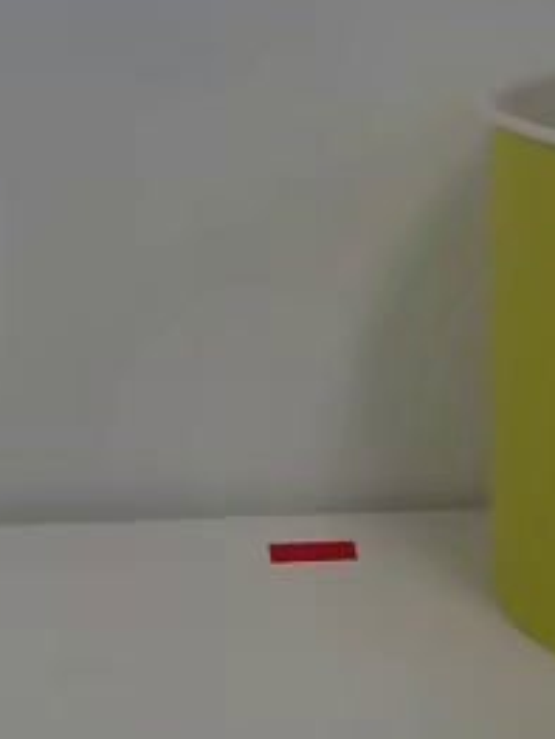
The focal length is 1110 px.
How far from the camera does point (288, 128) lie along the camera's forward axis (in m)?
0.547

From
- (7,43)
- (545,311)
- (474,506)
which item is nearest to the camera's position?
(545,311)

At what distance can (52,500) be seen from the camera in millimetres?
617

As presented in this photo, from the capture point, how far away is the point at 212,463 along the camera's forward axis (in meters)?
0.614

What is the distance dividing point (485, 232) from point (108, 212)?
0.187 metres

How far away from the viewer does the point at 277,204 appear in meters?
0.560

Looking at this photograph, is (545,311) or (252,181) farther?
(252,181)

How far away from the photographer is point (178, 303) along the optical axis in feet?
1.894

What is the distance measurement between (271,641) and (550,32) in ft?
1.014

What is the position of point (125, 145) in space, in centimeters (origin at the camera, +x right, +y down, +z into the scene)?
(-7.2, -10.4, 54.6)

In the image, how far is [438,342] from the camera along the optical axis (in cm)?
59.3

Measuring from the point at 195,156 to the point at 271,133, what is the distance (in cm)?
3.8

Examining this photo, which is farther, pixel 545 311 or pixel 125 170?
pixel 125 170

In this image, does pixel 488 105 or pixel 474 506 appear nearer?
pixel 488 105

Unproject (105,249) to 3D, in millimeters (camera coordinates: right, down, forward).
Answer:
(-85, -58, 564)

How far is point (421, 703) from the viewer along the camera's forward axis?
1.527ft

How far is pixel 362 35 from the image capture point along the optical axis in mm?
533

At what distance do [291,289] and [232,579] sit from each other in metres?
0.151

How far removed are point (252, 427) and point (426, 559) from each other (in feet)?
0.389

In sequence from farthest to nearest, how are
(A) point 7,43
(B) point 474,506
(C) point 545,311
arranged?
(B) point 474,506 > (A) point 7,43 > (C) point 545,311

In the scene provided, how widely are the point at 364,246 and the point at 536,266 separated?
14.3 cm

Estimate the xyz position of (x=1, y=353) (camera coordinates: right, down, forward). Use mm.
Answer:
(-144, -7, 582)

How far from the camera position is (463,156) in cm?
55.7
